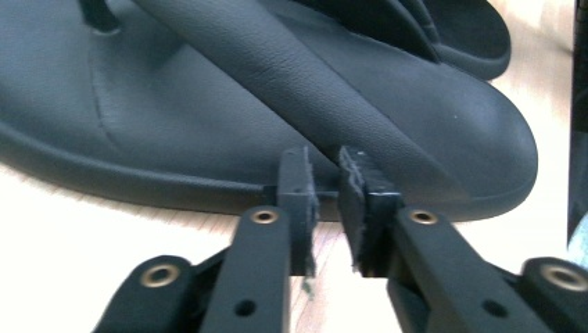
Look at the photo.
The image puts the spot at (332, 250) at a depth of 14 centimetres.
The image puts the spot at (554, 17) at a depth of 30 centimetres.
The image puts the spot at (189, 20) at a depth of 8 centimetres.
